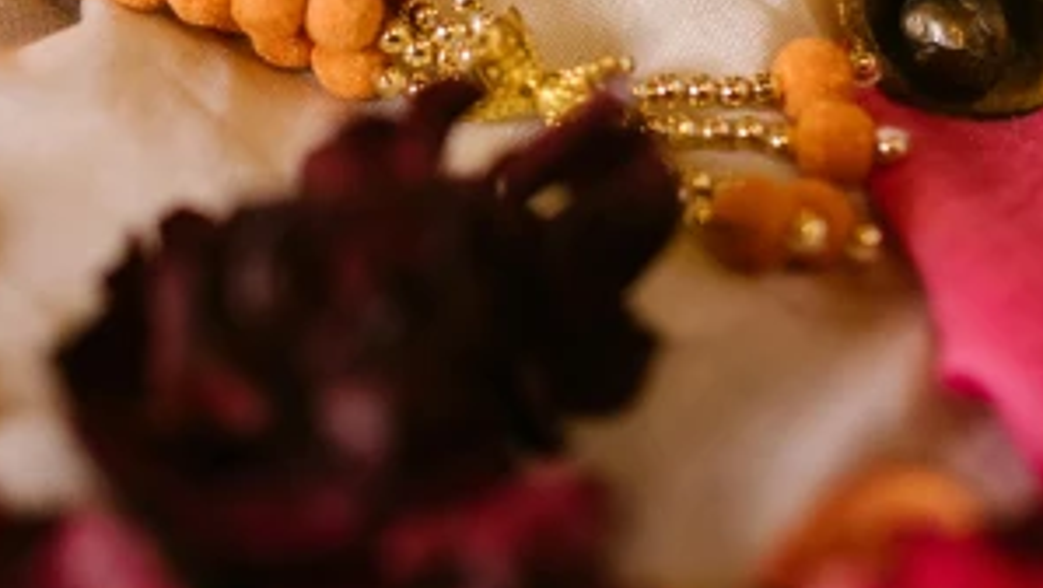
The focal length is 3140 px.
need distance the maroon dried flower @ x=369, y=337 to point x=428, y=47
I'd say 2.3 inches.

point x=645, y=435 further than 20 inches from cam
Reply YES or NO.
NO.

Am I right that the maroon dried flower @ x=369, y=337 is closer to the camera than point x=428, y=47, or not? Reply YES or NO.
YES.

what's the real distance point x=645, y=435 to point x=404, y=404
Looks like 1.2 inches.

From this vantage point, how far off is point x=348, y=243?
It's about 9.5 inches away.

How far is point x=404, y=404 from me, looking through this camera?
9.2 inches, roughly.

